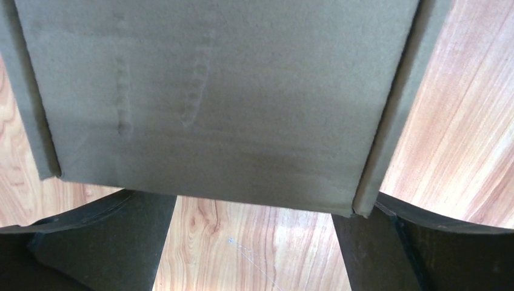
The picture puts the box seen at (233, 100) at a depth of 3 in.
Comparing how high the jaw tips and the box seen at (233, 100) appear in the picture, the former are lower.
